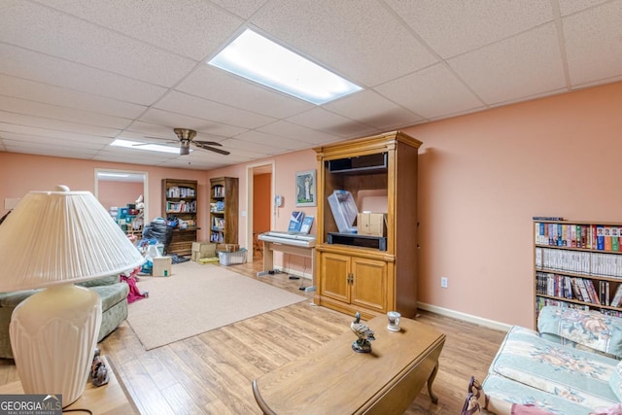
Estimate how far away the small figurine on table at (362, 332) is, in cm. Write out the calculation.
Endpoints: (358, 311), (361, 352)
Real size ≈ 25.4 cm
Apparent size = √((361 - 358)² + (352 - 311)²) = 41 px
Focal length ≈ 270 px
Depth = focal length · real size / apparent size = 270 · 25.4 / 41 = 167.3 cm
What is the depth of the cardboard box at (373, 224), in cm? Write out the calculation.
Endpoints: (356, 224), (386, 224)
Real size ≈ 35.9 cm
Apparent size = 386 - 356 = 30 px
Depth = focal length · real size / apparent size = 270 · 35.9 / 30 = 323.1 cm
